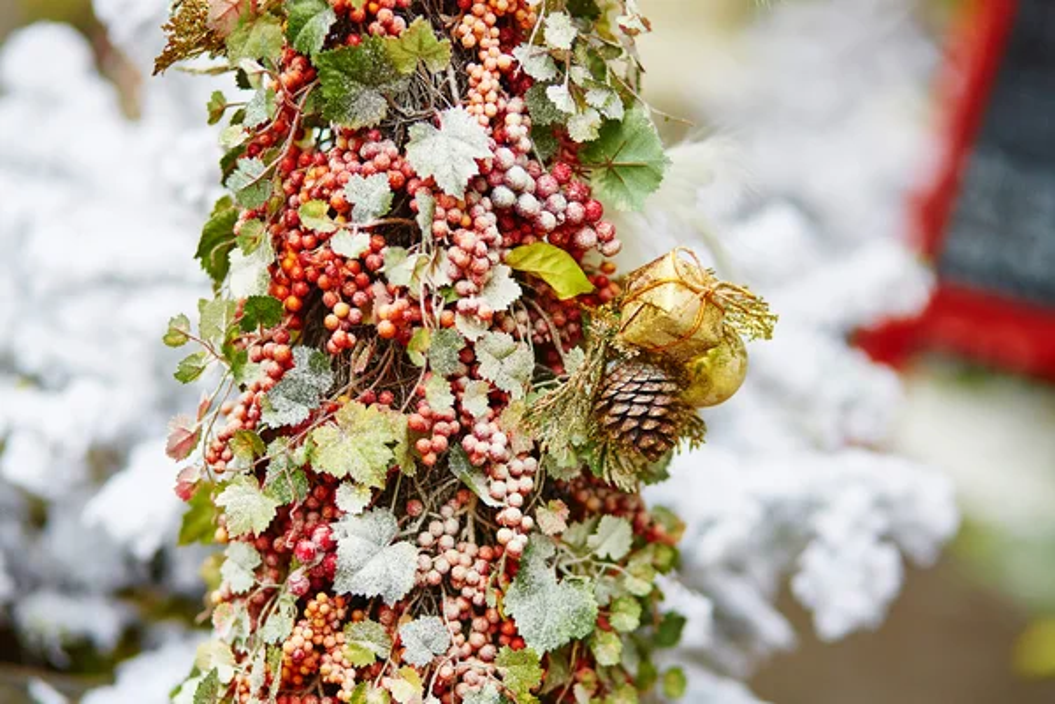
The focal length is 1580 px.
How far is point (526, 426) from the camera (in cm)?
65.1
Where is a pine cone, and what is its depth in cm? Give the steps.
Position in the image: (640, 409)
Edge pixels: (616, 366), (667, 451)
Apparent size = √((667 - 616)² + (451 - 366)²) = 99 px
Physical size ≈ 4.1 cm
Depth = focal length × physical size / apparent size = 1580 × 4.1 / 99 = 65.4 cm
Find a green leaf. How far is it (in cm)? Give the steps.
Position in the image: (549, 602)
Edge pixels: (528, 544), (568, 641)
Apparent size = √((568 - 528)² + (641 - 544)²) = 105 px
Physical size ≈ 4.3 cm
Depth = focal length × physical size / apparent size = 1580 × 4.3 / 105 = 64.7 cm
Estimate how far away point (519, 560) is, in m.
0.655
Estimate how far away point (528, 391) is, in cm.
65.6
